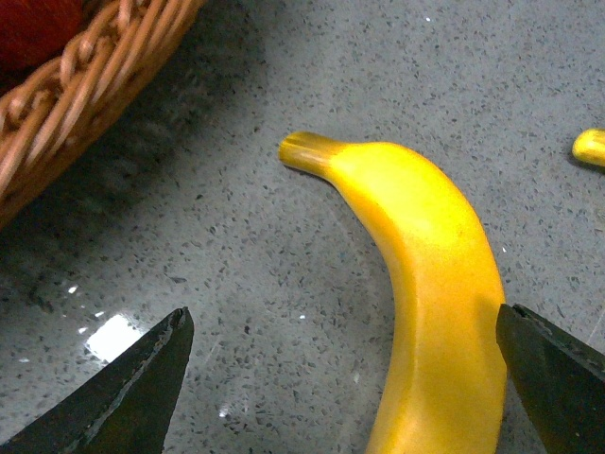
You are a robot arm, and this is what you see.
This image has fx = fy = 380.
I'd like to know the vertical offset, gripper frame, from my fingers' line to the apple @ (36, 27).
(A) 6.6 cm down
(B) 6.6 cm up
Answer: B
Along the tool's pointing axis, how far past the tip is the banana basket @ (77, 95)?
(A) 3.1 cm
(B) 6.6 cm
Answer: A
Where does the banana basket @ (77, 95) lie vertically with respect to the gripper's line of approach, according to the wrist camera?
(A) 5.1 cm up
(B) 5.1 cm down
Answer: A
Sideways adjustment for the apple @ (36, 27)?
(A) 10.9 cm left
(B) 10.9 cm right
Answer: A
